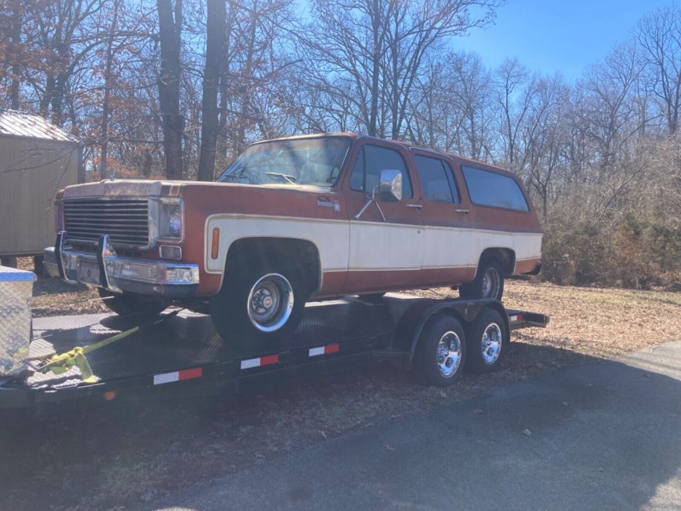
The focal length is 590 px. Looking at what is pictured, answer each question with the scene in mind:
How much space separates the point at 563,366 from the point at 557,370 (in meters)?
0.26

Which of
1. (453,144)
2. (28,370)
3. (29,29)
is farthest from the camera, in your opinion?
(453,144)

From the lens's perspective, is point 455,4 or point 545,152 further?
point 545,152

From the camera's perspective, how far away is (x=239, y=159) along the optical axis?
6609mm

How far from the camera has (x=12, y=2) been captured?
13.2 metres

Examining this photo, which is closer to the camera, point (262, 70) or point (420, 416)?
point (420, 416)

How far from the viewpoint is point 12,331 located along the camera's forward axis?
3467 mm

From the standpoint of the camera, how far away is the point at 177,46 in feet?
35.8

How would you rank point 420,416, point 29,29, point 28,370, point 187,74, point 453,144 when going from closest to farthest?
point 28,370
point 420,416
point 187,74
point 29,29
point 453,144

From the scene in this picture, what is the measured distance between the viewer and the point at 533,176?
29844 millimetres

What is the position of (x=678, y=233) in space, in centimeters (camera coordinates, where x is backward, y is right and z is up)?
(-1936, 1114, 73)

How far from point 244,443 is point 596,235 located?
62.6 feet

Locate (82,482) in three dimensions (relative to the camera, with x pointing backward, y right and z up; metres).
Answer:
(-3.79, -1.66, -1.46)

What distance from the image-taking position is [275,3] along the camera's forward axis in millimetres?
11688

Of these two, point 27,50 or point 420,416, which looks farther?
point 27,50

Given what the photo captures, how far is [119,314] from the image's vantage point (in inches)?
241

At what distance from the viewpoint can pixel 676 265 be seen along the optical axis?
62.3ft

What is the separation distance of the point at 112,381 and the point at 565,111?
34197mm

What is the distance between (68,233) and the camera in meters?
5.30

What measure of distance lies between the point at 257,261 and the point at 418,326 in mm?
2008

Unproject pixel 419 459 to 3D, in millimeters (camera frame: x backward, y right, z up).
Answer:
(-4438, 595, -1539)

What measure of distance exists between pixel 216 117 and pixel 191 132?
126cm

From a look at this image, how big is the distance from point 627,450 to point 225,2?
9897 mm
